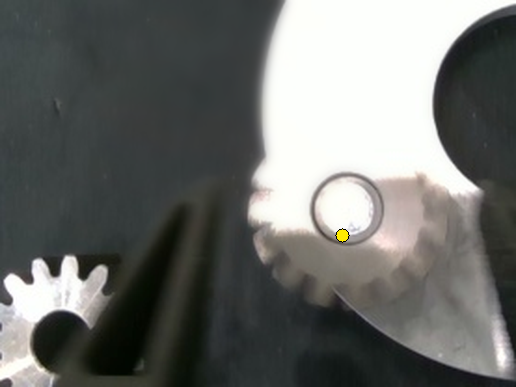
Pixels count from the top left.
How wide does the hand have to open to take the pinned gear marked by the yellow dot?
25 mm.
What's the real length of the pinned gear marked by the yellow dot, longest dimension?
38 mm.
